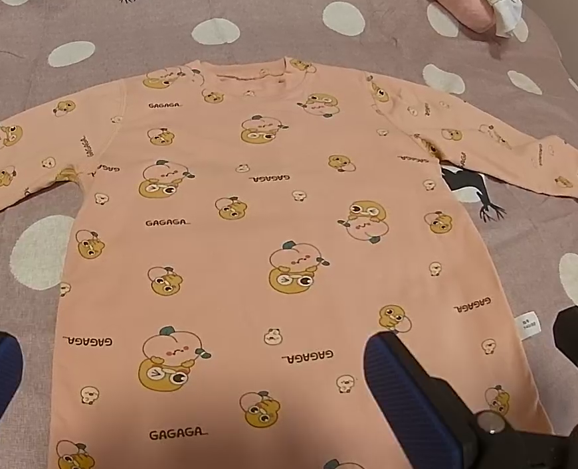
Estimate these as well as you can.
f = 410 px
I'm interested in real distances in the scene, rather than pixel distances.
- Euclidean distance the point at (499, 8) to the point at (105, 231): 63.0 cm
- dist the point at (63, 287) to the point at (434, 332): 26.9 cm
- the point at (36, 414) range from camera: 20.0 cm
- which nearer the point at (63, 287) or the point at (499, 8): the point at (63, 287)
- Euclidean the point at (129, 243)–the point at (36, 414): 14.2 cm
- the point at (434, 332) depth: 27.9 cm
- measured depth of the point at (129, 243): 28.3 cm
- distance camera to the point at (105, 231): 28.5 cm
